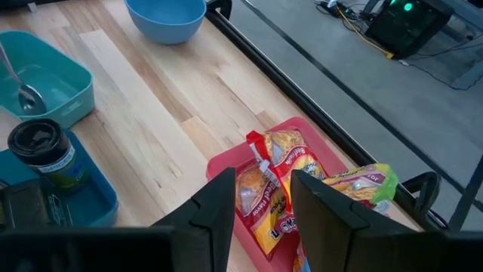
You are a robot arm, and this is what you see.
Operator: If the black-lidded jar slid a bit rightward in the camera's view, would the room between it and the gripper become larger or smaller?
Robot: Smaller
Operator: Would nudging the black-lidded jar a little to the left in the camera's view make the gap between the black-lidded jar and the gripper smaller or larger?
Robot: Larger
